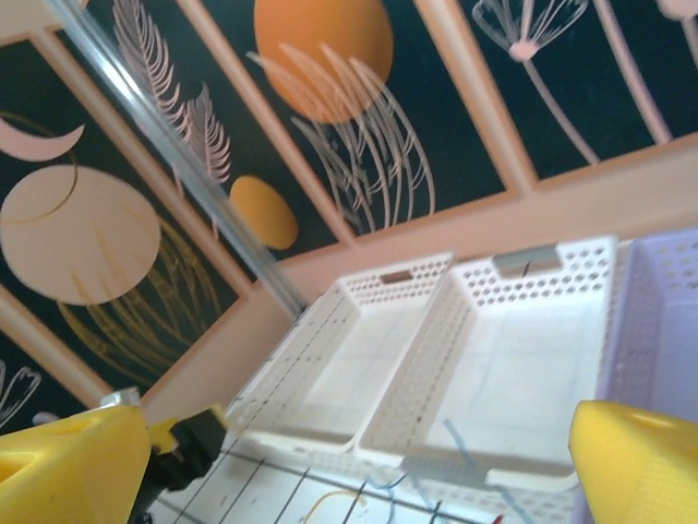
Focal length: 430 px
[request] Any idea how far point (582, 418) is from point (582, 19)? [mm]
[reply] Roughly 507 mm.
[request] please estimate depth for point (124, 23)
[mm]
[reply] 770 mm, roughly.
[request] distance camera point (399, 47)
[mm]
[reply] Estimated at 562 mm.
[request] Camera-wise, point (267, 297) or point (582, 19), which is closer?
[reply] Pretty sure it's point (582, 19).
